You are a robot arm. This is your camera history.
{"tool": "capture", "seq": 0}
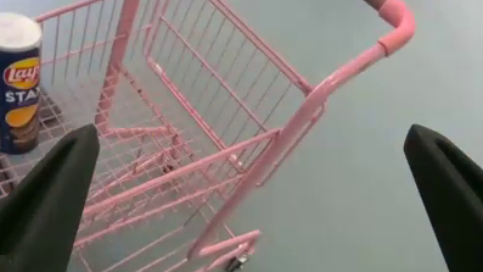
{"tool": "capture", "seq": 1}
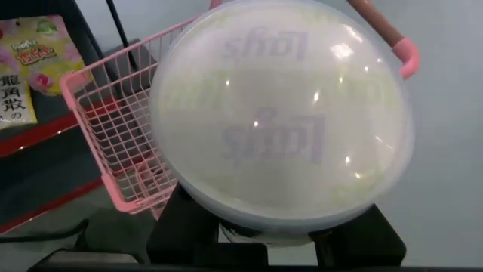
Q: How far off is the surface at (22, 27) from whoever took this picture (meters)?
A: 0.54 meters
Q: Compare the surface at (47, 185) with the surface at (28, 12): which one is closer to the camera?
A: the surface at (28, 12)
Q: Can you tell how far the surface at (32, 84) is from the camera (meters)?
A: 0.63 meters
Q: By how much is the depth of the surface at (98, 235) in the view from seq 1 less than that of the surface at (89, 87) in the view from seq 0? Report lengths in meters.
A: 0.45 meters
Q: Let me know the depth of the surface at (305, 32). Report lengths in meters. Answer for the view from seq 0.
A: 2.02 meters
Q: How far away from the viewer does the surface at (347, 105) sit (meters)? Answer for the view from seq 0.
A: 1.72 meters
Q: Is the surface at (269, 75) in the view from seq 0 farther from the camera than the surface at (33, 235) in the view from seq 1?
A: yes
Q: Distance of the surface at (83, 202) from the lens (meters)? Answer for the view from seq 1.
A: 1.02 meters
